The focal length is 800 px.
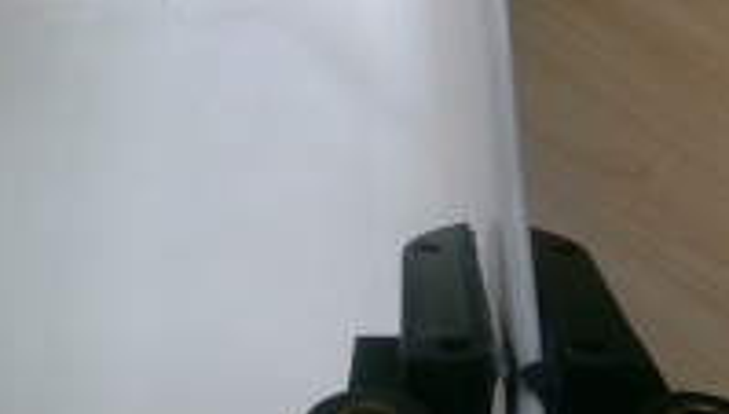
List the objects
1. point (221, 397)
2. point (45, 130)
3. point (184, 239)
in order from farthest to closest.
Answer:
point (45, 130), point (184, 239), point (221, 397)

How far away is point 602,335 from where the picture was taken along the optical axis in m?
0.079

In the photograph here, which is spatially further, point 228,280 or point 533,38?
point 533,38

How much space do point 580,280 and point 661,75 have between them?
19.9cm

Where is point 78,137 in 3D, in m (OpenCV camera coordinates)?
(-0.093, -0.022, 0.267)

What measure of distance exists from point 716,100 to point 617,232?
62 millimetres

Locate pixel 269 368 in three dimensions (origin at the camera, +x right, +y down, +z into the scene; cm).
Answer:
(-2.6, 4.5, 22.2)

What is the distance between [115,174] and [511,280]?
0.197 metres

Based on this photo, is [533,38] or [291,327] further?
[533,38]

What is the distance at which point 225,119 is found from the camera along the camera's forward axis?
263 millimetres

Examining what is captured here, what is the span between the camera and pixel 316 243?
0.236 metres

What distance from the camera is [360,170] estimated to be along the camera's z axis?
24.4 centimetres

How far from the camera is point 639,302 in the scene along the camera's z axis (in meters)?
0.227

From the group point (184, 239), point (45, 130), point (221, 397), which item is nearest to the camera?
point (221, 397)

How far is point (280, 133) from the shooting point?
0.256 metres

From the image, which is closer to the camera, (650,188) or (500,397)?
(500,397)

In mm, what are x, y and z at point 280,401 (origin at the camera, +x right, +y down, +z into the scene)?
(-23, 53, 217)

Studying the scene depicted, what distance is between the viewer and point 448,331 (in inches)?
3.18

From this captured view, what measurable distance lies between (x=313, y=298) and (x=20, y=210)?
10.2cm

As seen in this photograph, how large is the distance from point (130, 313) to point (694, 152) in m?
0.182

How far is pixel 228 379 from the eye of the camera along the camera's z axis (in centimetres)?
22.2

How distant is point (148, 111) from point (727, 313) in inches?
7.53

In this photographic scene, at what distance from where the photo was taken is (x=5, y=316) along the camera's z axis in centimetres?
24.1
